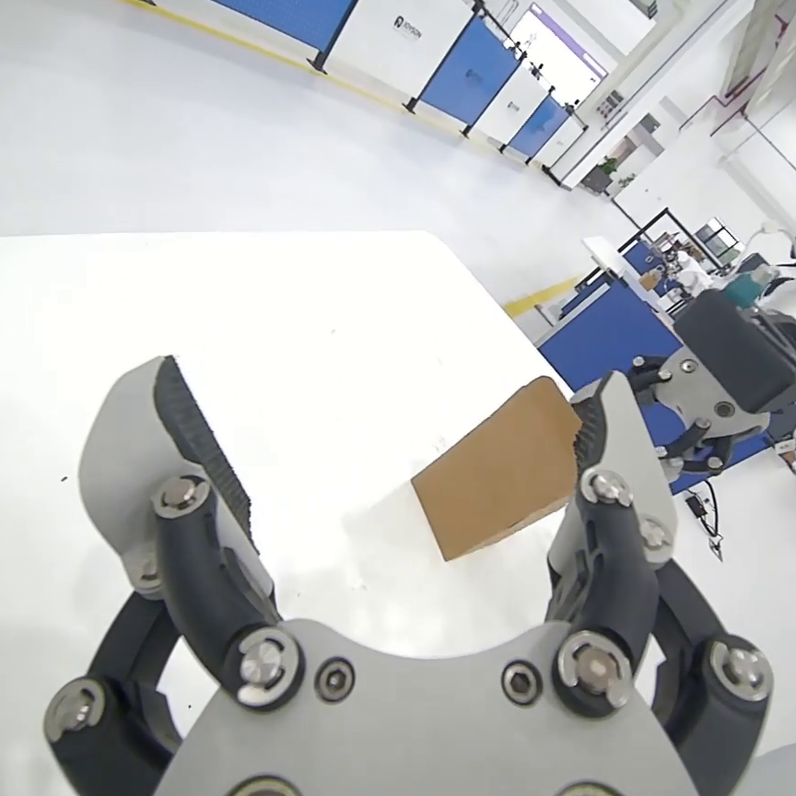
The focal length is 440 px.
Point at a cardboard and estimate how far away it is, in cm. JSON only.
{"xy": [511, 473], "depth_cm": 34.0}
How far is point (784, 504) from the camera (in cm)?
451.2
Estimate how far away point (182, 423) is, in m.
0.093
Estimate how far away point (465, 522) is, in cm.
37.0
